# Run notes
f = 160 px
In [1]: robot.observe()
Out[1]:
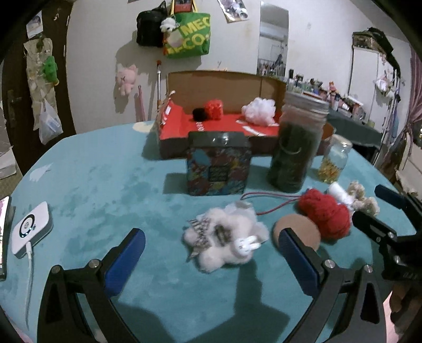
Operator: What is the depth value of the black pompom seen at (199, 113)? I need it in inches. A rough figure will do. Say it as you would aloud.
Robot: fifteen inches
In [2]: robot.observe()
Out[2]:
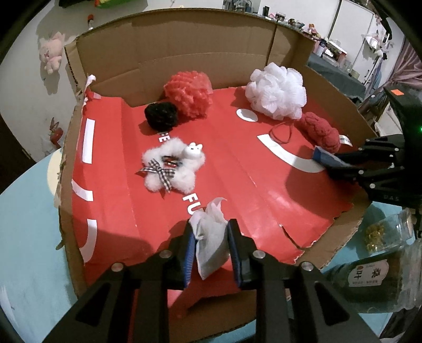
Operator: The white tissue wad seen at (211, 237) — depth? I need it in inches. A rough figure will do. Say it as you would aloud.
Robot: four inches
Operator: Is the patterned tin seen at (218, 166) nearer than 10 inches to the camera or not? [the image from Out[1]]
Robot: yes
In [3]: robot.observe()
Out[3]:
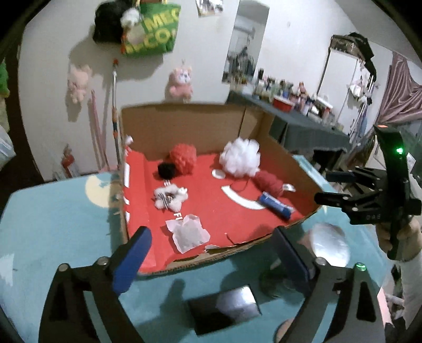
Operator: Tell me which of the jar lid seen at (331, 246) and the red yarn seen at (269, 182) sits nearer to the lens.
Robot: the jar lid
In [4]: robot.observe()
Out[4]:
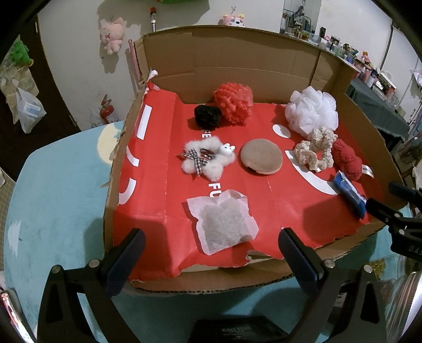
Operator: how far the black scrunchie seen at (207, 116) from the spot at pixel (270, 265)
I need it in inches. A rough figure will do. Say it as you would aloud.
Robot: seven inches
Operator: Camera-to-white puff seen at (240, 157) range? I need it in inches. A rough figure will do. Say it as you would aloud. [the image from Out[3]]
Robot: fourteen inches
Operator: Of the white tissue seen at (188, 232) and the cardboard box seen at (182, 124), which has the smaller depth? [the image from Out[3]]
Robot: the white tissue
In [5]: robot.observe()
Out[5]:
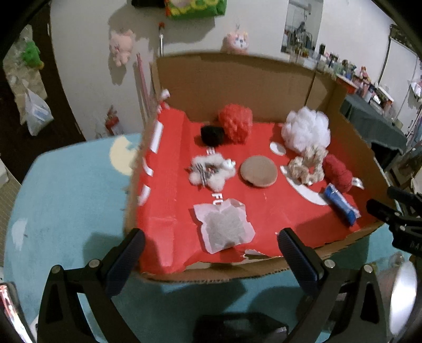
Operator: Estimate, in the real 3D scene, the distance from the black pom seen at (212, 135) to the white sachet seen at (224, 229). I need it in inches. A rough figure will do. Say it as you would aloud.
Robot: five inches
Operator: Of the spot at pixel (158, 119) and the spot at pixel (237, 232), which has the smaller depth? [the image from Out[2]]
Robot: the spot at pixel (237, 232)
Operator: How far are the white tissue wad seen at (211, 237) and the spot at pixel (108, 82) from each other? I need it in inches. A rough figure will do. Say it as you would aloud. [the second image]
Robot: eight inches
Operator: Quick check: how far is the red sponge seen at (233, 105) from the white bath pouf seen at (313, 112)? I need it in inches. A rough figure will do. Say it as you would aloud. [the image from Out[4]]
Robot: five inches
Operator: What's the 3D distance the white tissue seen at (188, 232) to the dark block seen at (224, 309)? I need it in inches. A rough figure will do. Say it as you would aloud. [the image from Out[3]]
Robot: five inches
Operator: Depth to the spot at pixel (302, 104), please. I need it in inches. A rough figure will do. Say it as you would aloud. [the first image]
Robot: five inches
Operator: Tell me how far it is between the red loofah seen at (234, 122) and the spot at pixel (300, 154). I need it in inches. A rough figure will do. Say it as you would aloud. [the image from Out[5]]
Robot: five inches
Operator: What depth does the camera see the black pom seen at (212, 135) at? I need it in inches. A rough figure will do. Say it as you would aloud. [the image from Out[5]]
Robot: nine inches
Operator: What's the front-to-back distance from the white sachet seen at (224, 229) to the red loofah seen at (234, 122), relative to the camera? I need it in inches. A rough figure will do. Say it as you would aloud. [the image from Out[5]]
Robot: two inches
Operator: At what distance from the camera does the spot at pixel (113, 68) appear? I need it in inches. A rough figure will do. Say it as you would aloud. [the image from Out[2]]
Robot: five inches
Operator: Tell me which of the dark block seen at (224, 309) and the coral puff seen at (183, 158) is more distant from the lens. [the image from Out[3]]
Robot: the coral puff
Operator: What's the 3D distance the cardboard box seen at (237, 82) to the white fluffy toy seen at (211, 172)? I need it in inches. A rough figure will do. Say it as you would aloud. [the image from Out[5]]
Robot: six inches
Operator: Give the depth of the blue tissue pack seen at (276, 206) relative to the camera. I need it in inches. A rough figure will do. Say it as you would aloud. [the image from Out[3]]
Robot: twelve inches
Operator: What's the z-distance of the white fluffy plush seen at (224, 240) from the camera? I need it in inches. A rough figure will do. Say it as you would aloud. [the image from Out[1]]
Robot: five inches
